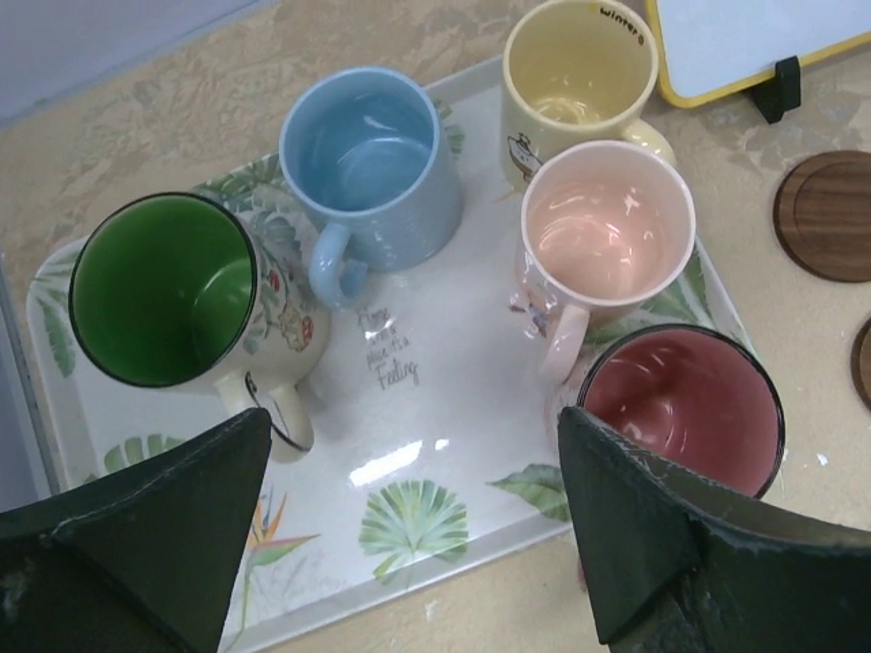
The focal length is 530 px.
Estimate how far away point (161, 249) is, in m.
0.302
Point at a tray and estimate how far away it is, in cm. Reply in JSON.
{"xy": [428, 479], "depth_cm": 34.2}
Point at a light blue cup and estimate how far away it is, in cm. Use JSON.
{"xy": [364, 153], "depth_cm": 37.0}
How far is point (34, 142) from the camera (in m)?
0.423
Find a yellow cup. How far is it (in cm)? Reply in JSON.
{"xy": [581, 57], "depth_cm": 31.8}
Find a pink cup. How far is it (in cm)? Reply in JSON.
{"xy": [678, 388], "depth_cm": 30.7}
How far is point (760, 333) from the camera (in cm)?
34.1
